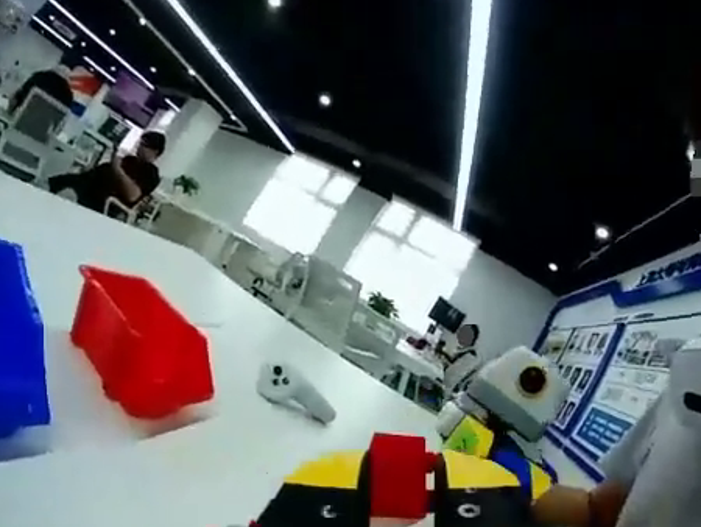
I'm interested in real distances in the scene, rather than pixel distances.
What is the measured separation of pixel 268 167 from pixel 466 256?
3795 mm

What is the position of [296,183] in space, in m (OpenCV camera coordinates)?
(-0.957, -1.412, 5.617)

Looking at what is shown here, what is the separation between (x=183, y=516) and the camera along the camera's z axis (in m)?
0.166

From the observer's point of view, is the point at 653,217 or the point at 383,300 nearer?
the point at 653,217

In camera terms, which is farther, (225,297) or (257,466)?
(225,297)

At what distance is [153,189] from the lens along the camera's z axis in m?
2.024

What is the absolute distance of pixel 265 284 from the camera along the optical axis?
4447 millimetres

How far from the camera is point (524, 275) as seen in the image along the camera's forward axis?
482.4cm

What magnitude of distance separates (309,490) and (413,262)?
518.2cm

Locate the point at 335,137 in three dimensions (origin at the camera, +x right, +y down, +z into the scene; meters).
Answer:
(-0.254, -1.859, 4.629)

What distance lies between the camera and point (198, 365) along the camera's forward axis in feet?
1.063

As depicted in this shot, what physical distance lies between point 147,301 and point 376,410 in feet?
1.716

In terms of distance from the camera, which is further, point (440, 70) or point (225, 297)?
point (440, 70)

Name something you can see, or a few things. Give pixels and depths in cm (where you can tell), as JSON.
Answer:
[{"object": "white table", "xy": [103, 477]}, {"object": "red block", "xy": [399, 471], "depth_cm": 9.5}, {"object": "white controller", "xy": [293, 389], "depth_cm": 46.6}]

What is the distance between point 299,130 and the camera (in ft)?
15.986

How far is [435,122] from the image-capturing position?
10.237 ft

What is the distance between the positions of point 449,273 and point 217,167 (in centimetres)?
469.7

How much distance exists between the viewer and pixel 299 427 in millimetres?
421
